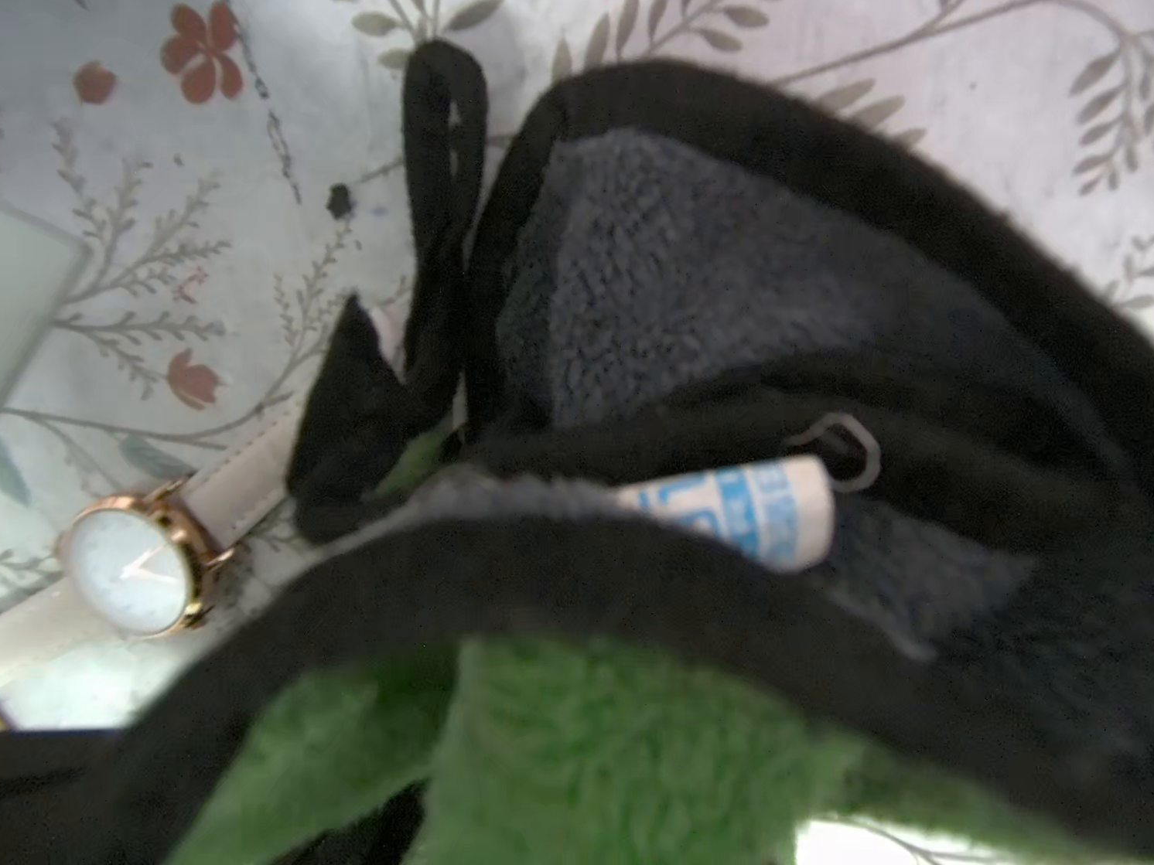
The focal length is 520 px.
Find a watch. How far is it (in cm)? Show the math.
Location: (145, 550)
Edges: (73, 521), (133, 638)
Size in pixels = √((133 − 73)² + (638 − 521)²) = 131 px
Actual size ≈ 2.8 cm
Distance from the camera = focal length × actual size / size in pixels = 520 × 2.8 / 131 = 11.1 cm
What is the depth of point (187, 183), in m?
0.103
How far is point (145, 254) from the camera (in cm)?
10.6
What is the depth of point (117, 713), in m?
0.131
